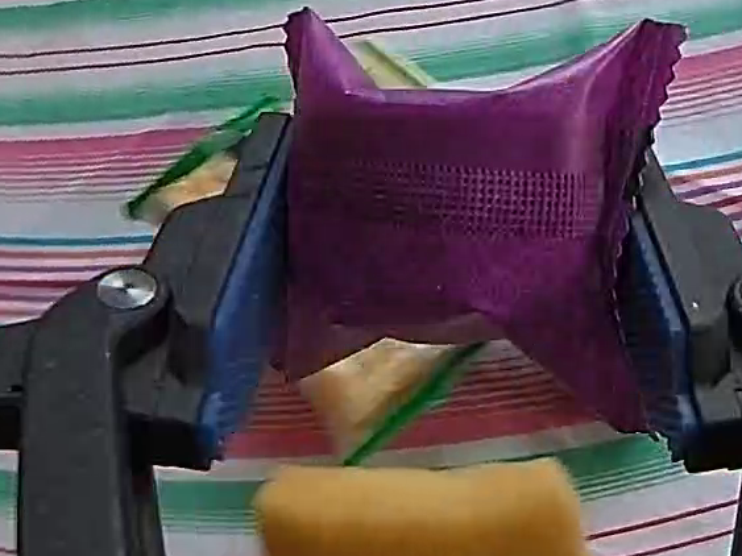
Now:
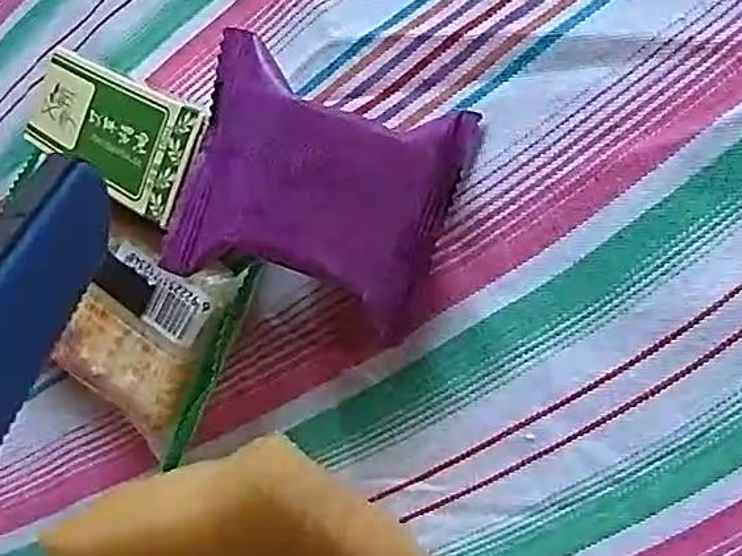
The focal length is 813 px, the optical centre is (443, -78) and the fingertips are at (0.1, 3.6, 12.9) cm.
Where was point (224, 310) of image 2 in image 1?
[479, 339]
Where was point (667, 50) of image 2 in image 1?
out of view
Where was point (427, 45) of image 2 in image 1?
[712, 196]
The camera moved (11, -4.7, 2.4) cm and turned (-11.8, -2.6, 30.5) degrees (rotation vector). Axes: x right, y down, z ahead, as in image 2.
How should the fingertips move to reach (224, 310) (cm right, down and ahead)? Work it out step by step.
Same point in image 1: (479, 339)
Lens distortion: too large to triangulate
Estimated depth ≈ 17.3 cm
Right of the camera ≈ -5.2 cm
Down from the camera ≈ 9.2 cm
Offset = (right, down, depth) - fingertips = (-5.2, 9.2, 17.3) - (0.1, 3.6, 12.9) = (-5.3, 5.6, 4.4) cm
Would closing now pinch that exact spot? no
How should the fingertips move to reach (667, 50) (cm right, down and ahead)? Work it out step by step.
Same point in image 1: out of view, so can't triangulate
Estimated depth ≈ 17.1 cm
Right of the camera ≈ 4.9 cm
Down from the camera ≈ 2.8 cm
Offset = (right, down, depth) - fingertips = (4.9, 2.8, 17.1) - (0.1, 3.6, 12.9) = (4.8, -0.8, 4.2) cm
Would closing now pinch that exact spot? no
